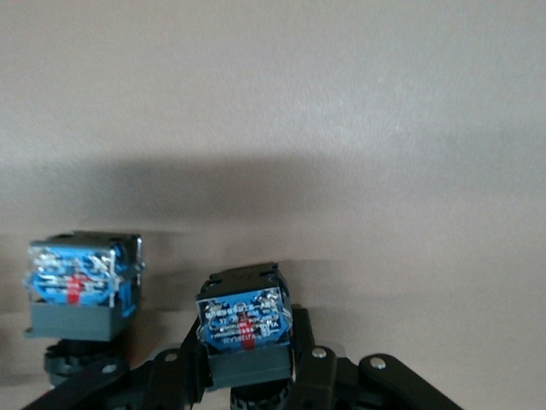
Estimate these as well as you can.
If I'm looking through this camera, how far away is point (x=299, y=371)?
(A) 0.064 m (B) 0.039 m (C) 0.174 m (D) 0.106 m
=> (D)
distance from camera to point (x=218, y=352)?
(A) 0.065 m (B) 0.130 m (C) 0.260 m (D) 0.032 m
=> (B)
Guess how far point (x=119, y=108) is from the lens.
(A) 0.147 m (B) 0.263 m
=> (A)
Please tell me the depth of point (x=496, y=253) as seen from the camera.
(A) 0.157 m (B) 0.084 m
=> (A)
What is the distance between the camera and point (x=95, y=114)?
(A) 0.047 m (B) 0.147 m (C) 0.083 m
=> (B)
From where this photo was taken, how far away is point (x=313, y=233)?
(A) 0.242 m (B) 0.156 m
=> (B)
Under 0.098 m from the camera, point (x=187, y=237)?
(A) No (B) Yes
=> (A)
